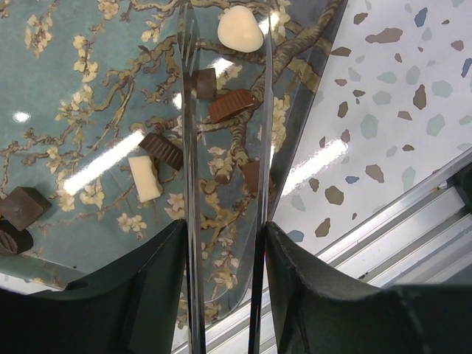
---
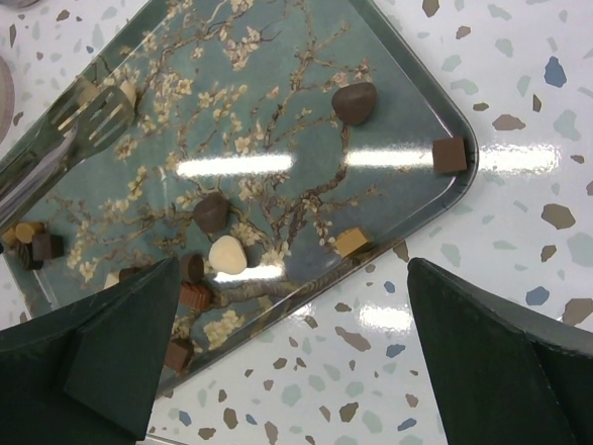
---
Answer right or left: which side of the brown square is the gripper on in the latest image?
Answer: left
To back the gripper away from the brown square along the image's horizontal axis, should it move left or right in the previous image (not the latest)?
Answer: right
